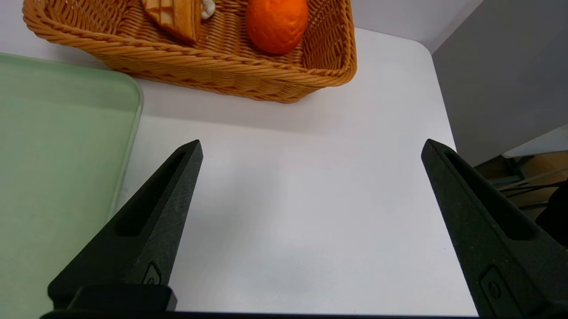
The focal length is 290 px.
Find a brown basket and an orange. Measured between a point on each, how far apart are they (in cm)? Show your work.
Brown basket: at (225, 68), depth ≈ 25.7 cm
Orange: at (277, 17), depth ≈ 31.4 cm
Gap in the image plane ≈ 8.7 cm
Depth gap = 31.4 - 25.7 = 5.7 cm
Straight-line distance = √(gap in the image plane² + depth gap²) = √(8.7² + 5.7²) = 10.4 cm
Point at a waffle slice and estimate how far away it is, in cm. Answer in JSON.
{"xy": [176, 13], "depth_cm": 30.8}
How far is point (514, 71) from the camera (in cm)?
56.2
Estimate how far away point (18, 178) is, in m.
0.254
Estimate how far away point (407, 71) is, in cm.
43.9
